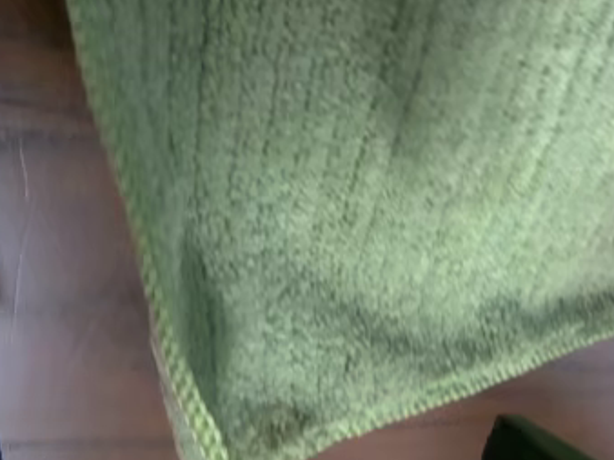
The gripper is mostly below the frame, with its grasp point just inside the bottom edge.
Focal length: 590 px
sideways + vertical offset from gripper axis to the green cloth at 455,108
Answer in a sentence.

Go 0.048m to the right and 0.040m up.

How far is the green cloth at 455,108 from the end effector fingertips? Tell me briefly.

roughly 0.084m

